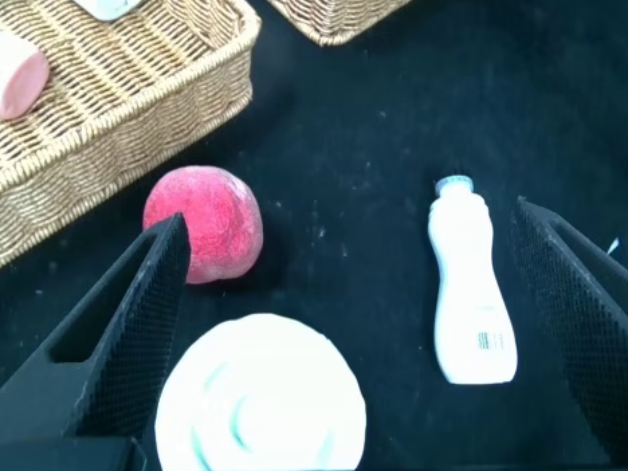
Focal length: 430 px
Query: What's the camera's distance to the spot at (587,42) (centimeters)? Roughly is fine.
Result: 43cm
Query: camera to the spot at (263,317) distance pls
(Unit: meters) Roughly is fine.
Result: 0.23m
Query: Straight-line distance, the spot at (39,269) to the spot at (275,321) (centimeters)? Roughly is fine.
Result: 15cm
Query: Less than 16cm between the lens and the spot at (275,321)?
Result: no
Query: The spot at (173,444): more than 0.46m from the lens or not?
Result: no
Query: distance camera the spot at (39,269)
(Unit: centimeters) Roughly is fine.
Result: 26cm
